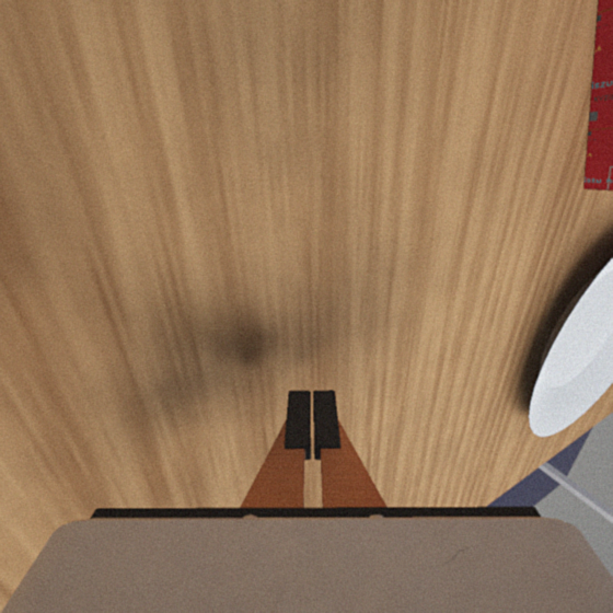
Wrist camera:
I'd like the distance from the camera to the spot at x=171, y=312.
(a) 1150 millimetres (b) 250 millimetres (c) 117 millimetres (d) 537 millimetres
(c) 117 millimetres

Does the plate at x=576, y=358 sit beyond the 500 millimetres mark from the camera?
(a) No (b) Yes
(a) No

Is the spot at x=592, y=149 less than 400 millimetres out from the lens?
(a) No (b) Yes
(b) Yes

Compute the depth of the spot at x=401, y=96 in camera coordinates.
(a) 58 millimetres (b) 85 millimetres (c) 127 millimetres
(c) 127 millimetres

